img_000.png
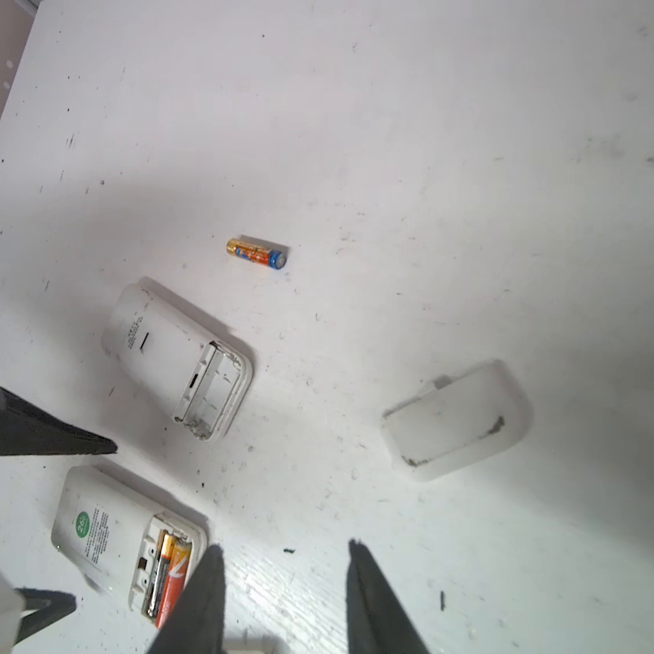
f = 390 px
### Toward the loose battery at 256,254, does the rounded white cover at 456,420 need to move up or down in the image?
up

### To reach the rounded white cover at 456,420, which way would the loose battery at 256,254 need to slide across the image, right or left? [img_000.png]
right

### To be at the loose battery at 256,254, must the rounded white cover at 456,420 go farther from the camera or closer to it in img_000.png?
farther

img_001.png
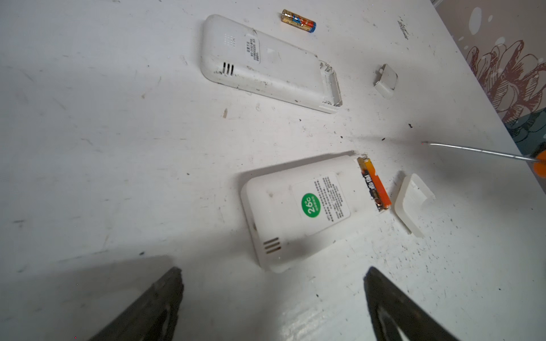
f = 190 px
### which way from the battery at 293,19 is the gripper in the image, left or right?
left

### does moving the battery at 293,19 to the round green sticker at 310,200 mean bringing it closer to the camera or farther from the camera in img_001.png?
closer

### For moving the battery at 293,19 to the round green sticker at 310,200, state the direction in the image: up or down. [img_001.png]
down

